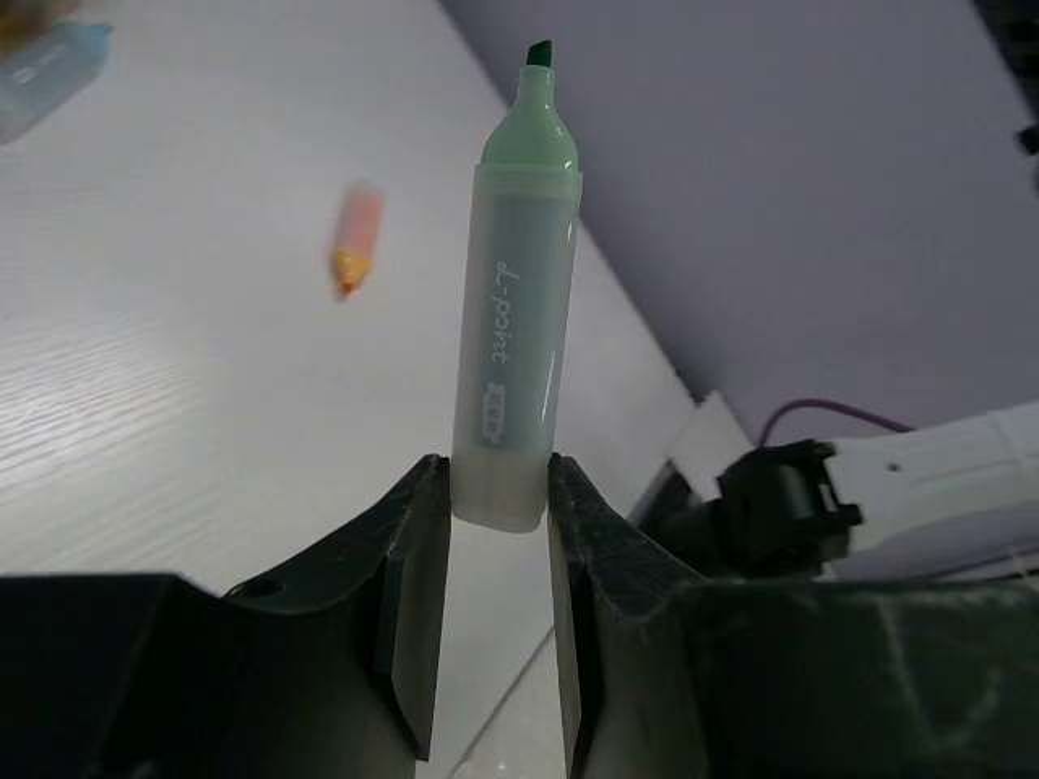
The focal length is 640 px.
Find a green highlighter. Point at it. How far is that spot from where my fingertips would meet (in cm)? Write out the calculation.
Where the fingertips would meet: pixel (498, 468), depth: about 14.9 cm
Green highlighter: pixel (528, 174), depth: about 12.6 cm
Forward = object depth - fingertip depth = 12.6 - 14.9 = -2.3 cm
Right of the fingertips: about 0.7 cm
Down from the fingertips: about -6.1 cm
Straight-line distance = sqrt(forward^2 + right^2 + down^2) = sqrt((-2.3)^2 + 0.7^2 + (-6.1)^2) = 6.6 cm
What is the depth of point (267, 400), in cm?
31.5
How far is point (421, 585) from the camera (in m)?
0.10
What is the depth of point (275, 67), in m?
0.43
